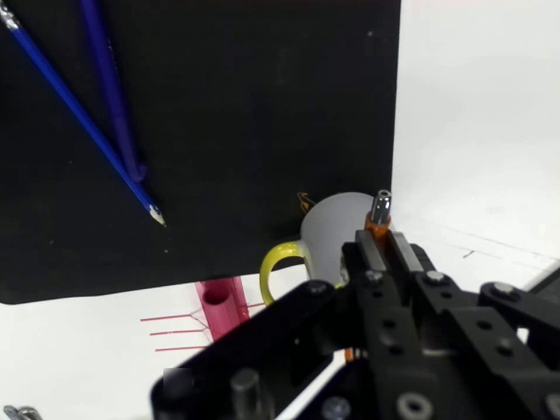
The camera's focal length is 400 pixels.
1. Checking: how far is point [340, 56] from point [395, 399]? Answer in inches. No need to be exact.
About 9 inches apart.
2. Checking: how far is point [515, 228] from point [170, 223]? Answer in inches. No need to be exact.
About 13 inches apart.
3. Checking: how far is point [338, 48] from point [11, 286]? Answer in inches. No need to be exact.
About 14 inches apart.
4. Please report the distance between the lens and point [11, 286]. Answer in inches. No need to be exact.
About 15 inches.
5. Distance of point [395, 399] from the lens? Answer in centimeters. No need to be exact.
7 centimeters or so.
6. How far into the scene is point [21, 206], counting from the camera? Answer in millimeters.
The camera is 322 millimeters from point [21, 206].
